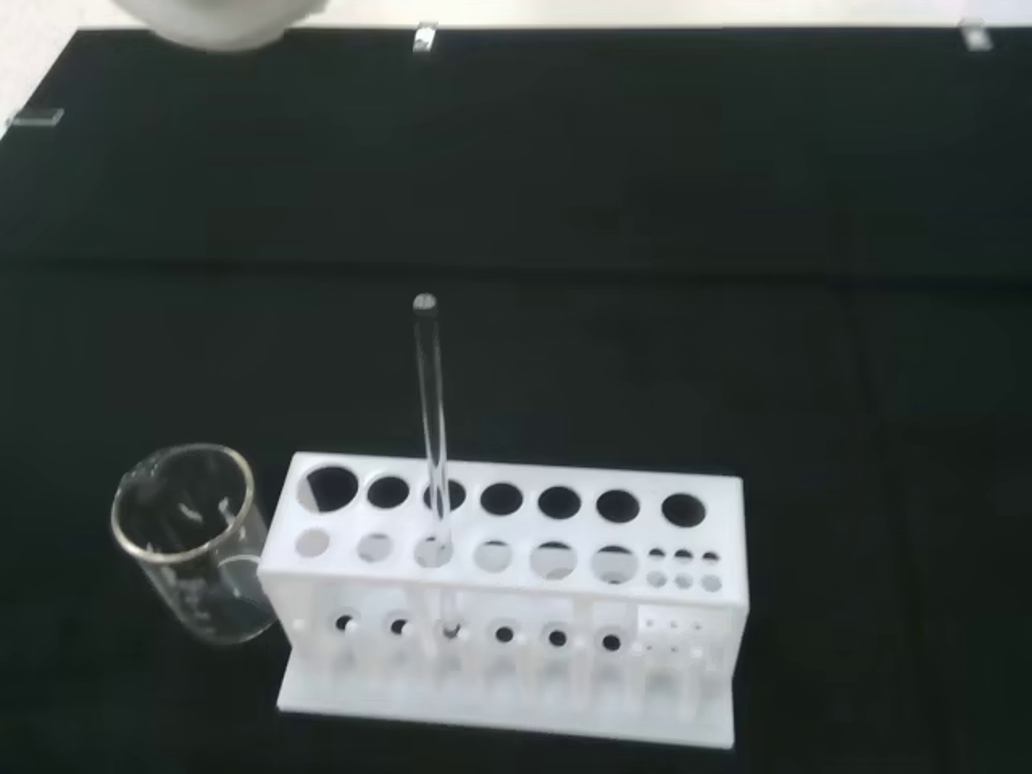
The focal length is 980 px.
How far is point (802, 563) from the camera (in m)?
0.552
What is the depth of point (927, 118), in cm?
82.2
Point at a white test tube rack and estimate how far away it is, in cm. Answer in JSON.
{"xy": [589, 640], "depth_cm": 47.9}
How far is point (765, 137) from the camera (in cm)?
81.4
